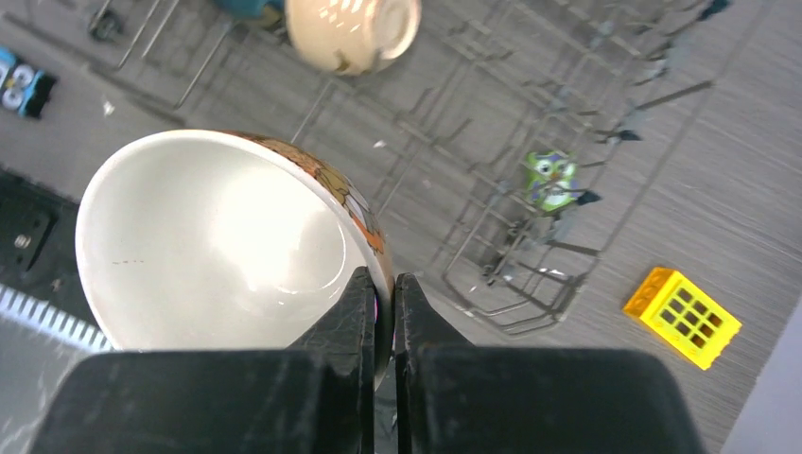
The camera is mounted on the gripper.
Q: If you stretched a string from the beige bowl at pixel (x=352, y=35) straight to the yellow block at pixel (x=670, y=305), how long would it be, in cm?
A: Just about 41.1 cm.
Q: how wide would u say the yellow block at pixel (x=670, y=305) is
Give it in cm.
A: The yellow block at pixel (x=670, y=305): about 6.5 cm.
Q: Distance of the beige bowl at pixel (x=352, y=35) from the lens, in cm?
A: 32.1 cm.
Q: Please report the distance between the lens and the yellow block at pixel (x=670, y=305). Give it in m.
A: Somewhere near 0.426 m.
